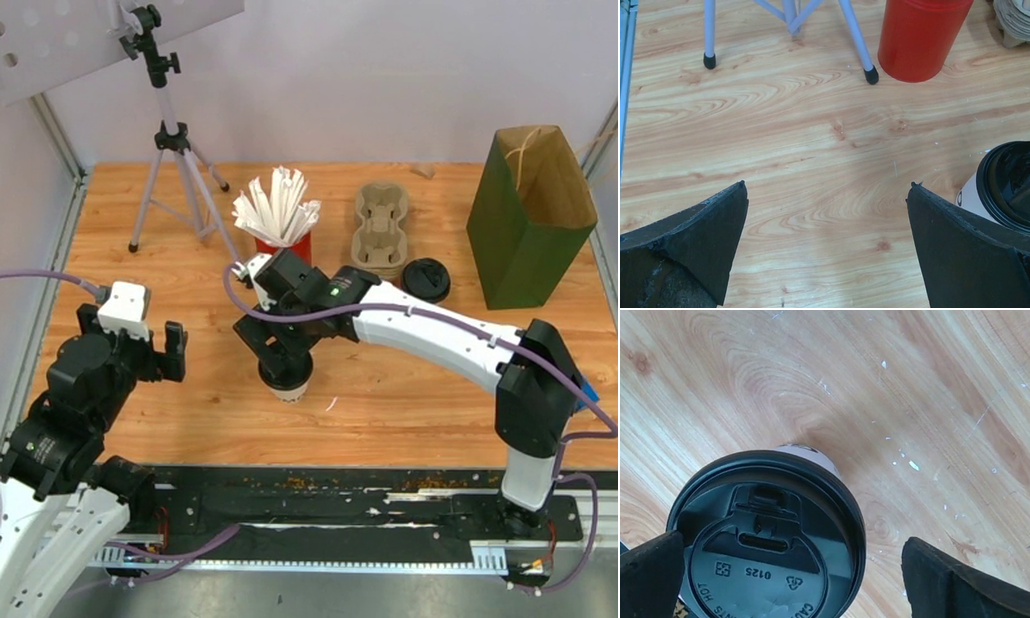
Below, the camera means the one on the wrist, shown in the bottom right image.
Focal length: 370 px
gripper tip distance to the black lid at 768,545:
1.0cm
